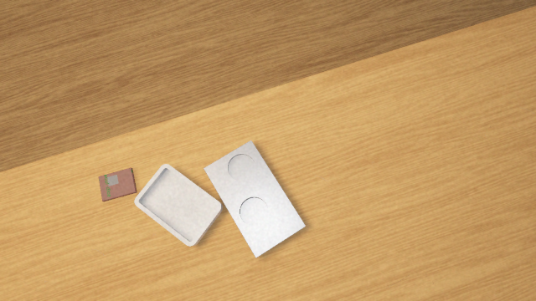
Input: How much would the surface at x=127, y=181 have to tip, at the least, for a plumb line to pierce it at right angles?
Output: ~0°.
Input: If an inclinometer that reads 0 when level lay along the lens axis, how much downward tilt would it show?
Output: ~75°.
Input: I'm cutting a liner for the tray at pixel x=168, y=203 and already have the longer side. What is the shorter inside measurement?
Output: ~2.6 inches.
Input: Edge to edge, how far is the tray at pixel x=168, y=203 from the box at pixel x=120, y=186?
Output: ~0.4 inches.
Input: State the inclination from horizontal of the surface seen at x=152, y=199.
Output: ~0°.
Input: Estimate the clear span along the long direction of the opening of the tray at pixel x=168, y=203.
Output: ~4.0 inches.
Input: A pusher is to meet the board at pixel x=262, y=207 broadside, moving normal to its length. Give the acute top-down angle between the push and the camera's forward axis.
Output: ~58°.
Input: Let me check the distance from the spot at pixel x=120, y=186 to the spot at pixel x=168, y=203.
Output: ~3.2 inches.
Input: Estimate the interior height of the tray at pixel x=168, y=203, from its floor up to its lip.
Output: ~0.5 inches.
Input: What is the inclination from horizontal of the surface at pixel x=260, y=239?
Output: ~0°.
